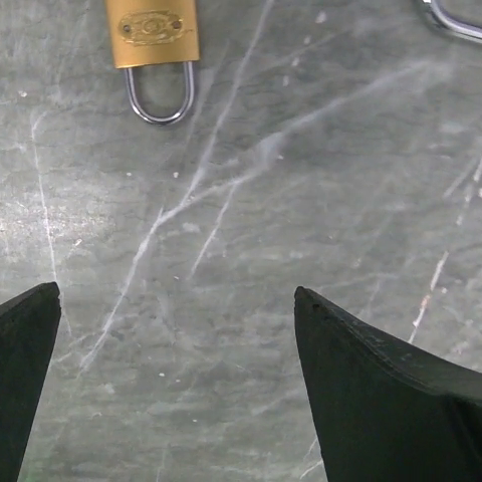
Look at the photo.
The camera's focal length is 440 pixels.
Measured against the claw, the small padlock near 152,24 lies left.
The along-axis distance from the fingertips to the small padlock near 152,24 works out to 10.1 cm.
